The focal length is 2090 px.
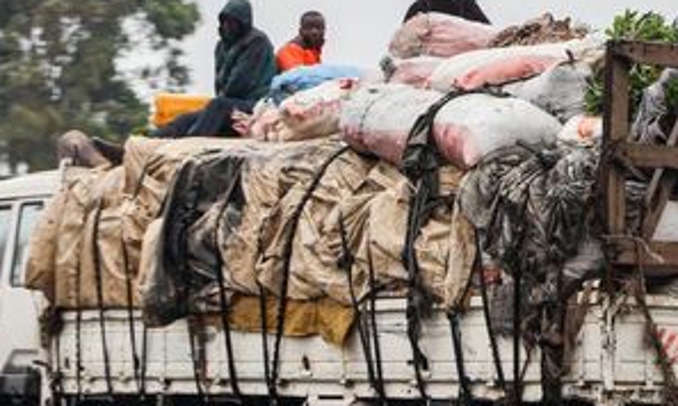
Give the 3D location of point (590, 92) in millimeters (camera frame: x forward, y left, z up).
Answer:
(10359, -1246, 550)

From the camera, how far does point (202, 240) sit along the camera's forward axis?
11.9 metres

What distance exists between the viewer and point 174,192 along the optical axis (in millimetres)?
12159

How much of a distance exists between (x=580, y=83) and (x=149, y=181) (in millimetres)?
3232

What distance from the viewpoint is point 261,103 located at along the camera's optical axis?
42.6 feet

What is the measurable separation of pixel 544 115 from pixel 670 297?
4.58ft

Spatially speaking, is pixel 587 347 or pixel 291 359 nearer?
pixel 587 347

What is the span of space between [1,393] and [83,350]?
1.01 m

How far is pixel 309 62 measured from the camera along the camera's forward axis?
14398mm

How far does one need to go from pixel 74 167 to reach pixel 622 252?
17.5 ft

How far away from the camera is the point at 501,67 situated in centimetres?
1089

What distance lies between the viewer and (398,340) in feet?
33.9

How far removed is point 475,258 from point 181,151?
322 centimetres

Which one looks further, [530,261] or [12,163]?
[12,163]

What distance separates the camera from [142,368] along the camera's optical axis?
40.9ft

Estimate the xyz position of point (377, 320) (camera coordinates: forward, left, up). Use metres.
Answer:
(10.53, -0.20, -0.59)

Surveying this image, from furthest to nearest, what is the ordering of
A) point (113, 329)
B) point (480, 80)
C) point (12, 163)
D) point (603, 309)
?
point (12, 163) → point (113, 329) → point (480, 80) → point (603, 309)

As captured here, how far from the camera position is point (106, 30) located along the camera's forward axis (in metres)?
34.7

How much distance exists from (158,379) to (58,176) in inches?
79.6

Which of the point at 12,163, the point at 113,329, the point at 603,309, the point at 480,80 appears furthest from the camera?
the point at 12,163

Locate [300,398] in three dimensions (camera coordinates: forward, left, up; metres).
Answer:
(11.24, 0.21, -1.05)

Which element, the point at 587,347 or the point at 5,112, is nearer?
the point at 587,347

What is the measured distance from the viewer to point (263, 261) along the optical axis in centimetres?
1145
